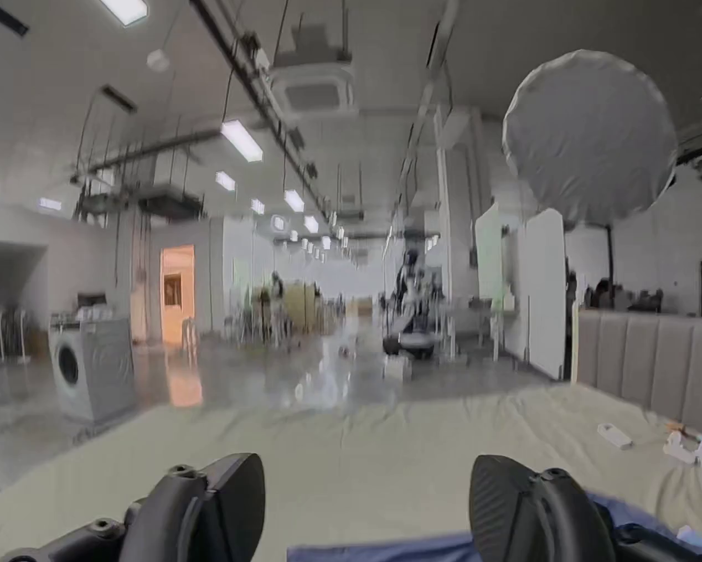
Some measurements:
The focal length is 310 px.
The camera's distance to the surface at <405, 127> is greater than its distance to the surface at <294, 88> by 13.0 feet.
The camera's distance to the surface at <344, 216> comes out to 28.2 feet.
The segment joining the surface at <344, 216> and the surface at <405, 127> has a length of 9.5 feet.
The estimated depth of the surface at <231, 376> from the camera is 12.6 feet.
In this image, the depth of the surface at <165, 376> is roughly 12.3 feet.
Judging by eye, the surface at <479, 72> is 16.1 feet from the camera.
Judging by eye, the surface at <461, 54> is 14.8 feet from the camera.
